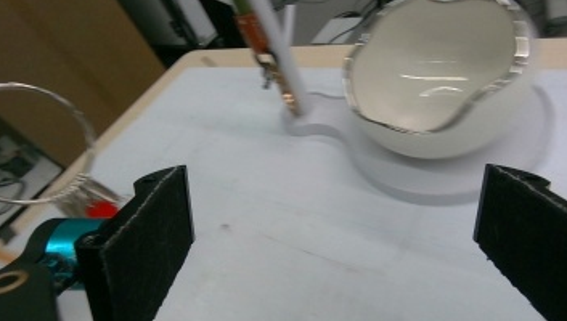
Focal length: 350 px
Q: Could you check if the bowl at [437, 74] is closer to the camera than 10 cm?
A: no
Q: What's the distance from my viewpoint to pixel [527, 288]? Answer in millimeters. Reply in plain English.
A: In this image, the depth of pixel [527, 288] is roughly 77 mm.
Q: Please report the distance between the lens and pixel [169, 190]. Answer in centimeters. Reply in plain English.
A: Pixel [169, 190] lies at roughly 8.5 cm from the camera.
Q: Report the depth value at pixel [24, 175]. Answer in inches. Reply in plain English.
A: From the viewpoint of this photo, pixel [24, 175] is 72.7 in away.
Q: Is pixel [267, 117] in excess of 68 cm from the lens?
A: no
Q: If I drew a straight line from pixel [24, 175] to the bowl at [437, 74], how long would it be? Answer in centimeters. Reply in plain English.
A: Measured point to point, pixel [24, 175] and the bowl at [437, 74] are 214.1 cm apart.
